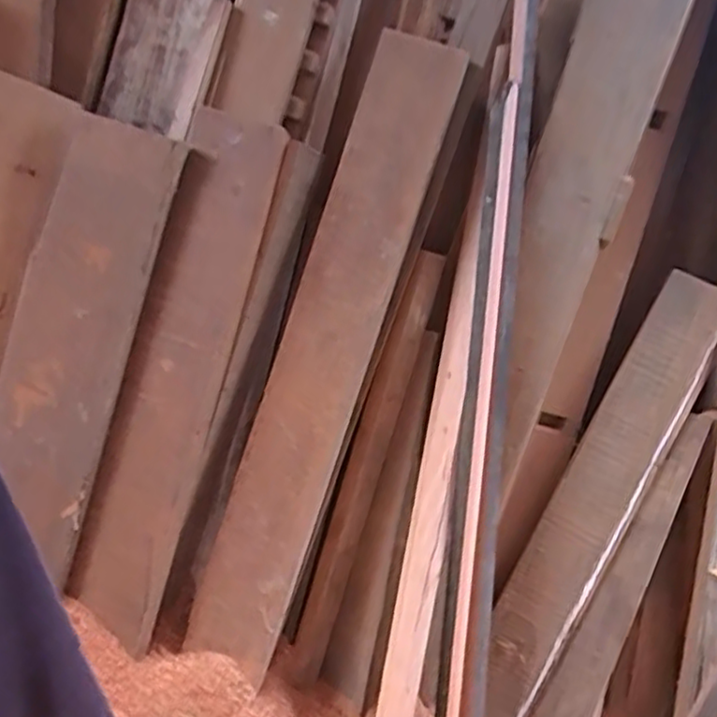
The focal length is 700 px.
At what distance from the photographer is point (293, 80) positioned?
867mm

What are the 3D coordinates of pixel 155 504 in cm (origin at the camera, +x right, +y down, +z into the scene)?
(-25.0, 18.1, 86.9)

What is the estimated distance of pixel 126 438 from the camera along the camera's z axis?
868 mm

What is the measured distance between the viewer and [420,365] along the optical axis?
936 mm

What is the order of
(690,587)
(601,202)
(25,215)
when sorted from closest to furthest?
(25,215), (601,202), (690,587)

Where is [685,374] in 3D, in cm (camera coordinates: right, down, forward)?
(44.7, 2.2, 96.2)

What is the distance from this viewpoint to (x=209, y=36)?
86.7cm

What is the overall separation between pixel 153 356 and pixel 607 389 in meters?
0.61

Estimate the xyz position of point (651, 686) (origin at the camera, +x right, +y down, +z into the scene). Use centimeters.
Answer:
(45.1, 50.4, 108.1)

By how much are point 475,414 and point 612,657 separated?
0.43 m

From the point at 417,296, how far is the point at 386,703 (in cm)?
53.5

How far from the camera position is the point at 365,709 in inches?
37.13

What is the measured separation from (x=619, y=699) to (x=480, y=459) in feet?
1.76

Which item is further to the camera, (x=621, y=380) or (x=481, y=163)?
(x=621, y=380)

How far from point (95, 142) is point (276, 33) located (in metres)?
0.26

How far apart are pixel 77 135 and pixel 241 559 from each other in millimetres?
548

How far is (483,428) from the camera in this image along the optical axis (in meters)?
0.86

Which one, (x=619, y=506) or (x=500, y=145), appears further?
(x=619, y=506)

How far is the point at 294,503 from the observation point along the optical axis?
883 millimetres

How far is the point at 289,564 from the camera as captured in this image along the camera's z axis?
87.9 cm

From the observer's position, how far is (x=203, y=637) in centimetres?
90.6

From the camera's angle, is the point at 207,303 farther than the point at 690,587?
No

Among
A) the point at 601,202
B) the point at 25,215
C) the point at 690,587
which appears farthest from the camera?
the point at 690,587
